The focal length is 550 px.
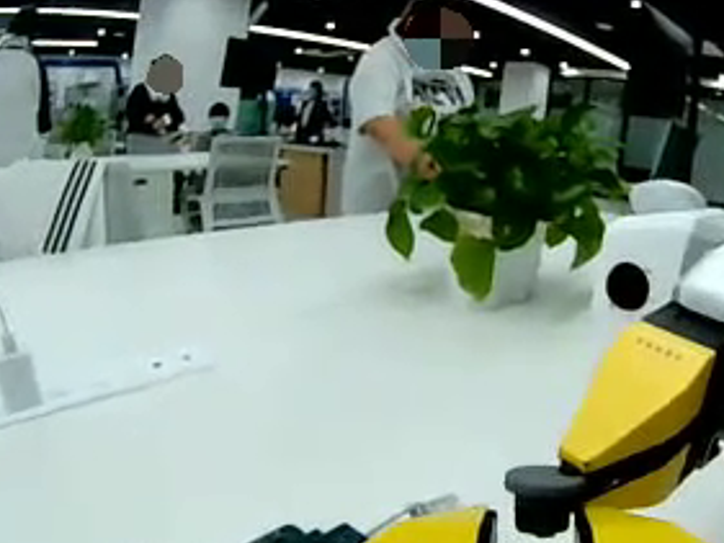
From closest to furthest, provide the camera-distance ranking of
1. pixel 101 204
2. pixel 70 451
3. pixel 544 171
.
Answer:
pixel 70 451 → pixel 544 171 → pixel 101 204

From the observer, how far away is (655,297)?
0.686ft

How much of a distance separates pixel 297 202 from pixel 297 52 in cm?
219.2

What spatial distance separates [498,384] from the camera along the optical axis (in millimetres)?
513

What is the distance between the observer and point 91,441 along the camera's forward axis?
15.51 inches

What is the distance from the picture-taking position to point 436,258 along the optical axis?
3.369 ft

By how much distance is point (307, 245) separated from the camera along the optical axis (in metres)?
1.087

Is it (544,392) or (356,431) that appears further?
(544,392)

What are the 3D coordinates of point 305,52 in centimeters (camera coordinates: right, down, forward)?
(-73.0, -235.9, 567.2)

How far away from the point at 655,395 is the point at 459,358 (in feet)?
1.523

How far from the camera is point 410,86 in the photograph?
1.566m

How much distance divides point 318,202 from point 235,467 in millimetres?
4183

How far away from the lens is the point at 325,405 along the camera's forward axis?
1.555 ft

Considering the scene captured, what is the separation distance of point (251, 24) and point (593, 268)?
5.419 meters

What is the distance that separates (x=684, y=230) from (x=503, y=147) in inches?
19.89

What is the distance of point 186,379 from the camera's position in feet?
1.673

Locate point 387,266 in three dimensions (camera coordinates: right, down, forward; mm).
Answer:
(45, -9, 961)

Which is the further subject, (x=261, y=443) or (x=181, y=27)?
(x=181, y=27)

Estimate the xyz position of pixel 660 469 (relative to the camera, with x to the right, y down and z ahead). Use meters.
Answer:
(0.078, 0.055, 0.125)

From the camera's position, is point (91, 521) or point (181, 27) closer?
point (91, 521)

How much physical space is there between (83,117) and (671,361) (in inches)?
125.42

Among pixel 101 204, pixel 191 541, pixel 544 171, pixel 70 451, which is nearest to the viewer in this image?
pixel 191 541

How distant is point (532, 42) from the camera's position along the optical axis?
5111 mm
